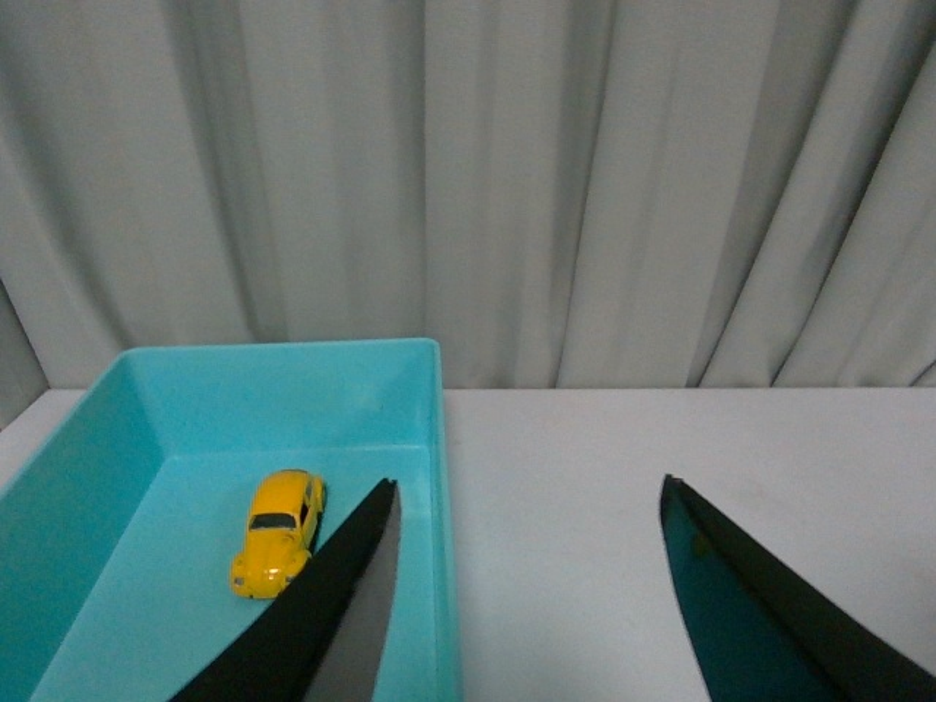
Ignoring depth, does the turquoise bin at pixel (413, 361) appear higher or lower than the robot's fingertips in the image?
The turquoise bin at pixel (413, 361) is higher in the image.
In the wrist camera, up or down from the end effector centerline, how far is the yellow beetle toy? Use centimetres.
Aligning the fingers with the yellow beetle toy, as seen in the wrist camera, takes a vertical move of 21.1 centimeters down.
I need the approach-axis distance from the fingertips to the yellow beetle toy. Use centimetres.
In the gripper's forward direction, the gap from the tips to the yellow beetle toy measures 18.7 centimeters.
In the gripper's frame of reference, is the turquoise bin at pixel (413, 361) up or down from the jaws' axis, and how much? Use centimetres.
In the tool frame, the vertical correction needed to align with the turquoise bin at pixel (413, 361) is 16.3 centimeters down.
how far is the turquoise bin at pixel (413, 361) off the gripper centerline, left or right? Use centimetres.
With respect to the gripper tips, the lateral displacement of the turquoise bin is 5.1 centimeters left.
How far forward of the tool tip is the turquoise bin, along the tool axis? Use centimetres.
In the pointing direction, the distance still to close between the jaws and the turquoise bin is 32.0 centimeters.
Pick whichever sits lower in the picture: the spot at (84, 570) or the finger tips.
In the picture, the spot at (84, 570) appears lower than the finger tips.
